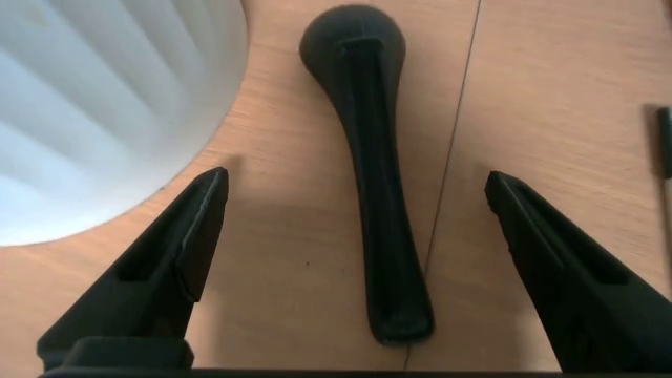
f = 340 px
depth of the spot at (379, 332) (inches): 5.0
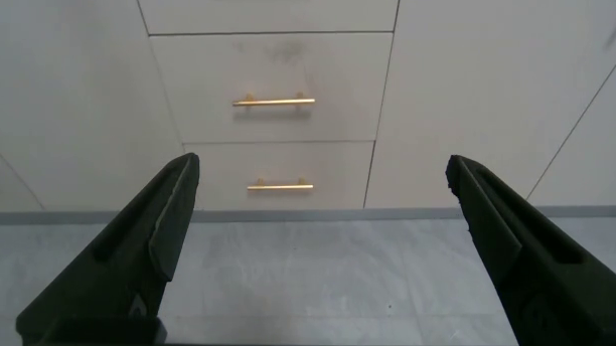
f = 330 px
depth of the spot at (235, 314) (inches): 28.2
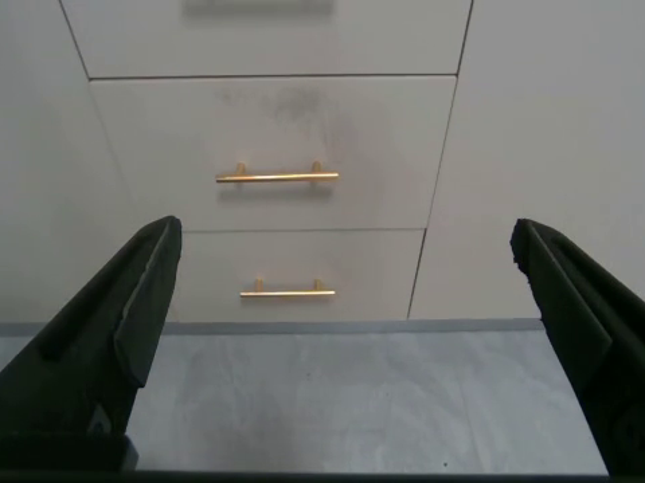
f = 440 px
depth of the spot at (608, 326) (inches): 3.6
